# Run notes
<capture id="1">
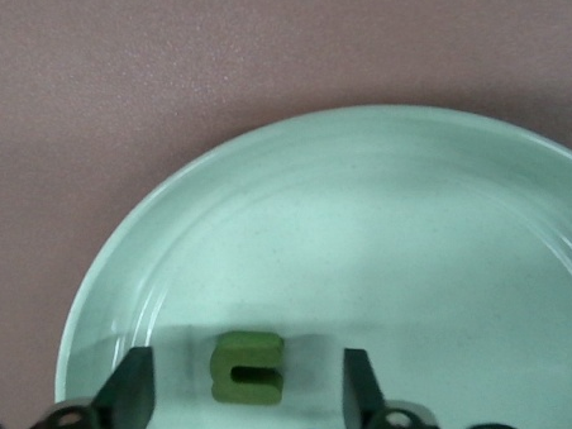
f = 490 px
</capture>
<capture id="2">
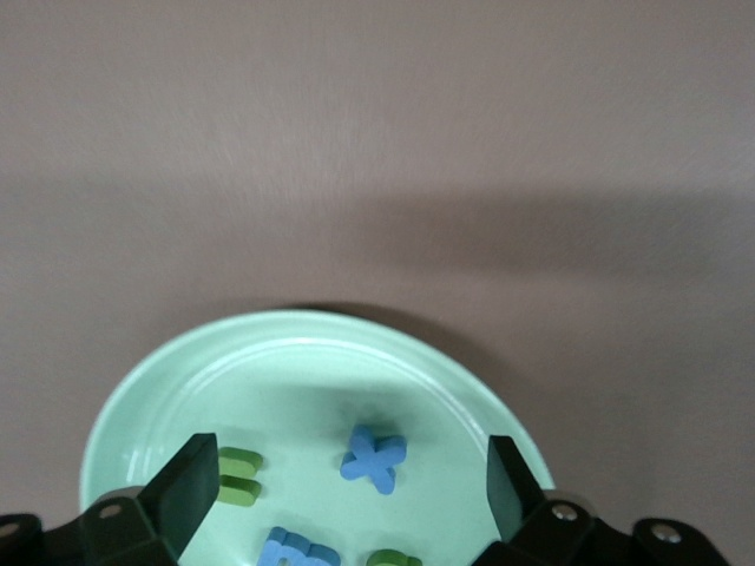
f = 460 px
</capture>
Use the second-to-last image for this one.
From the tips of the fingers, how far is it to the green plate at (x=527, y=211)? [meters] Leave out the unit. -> 0.106
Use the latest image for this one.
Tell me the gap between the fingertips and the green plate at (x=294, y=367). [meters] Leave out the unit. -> 0.048
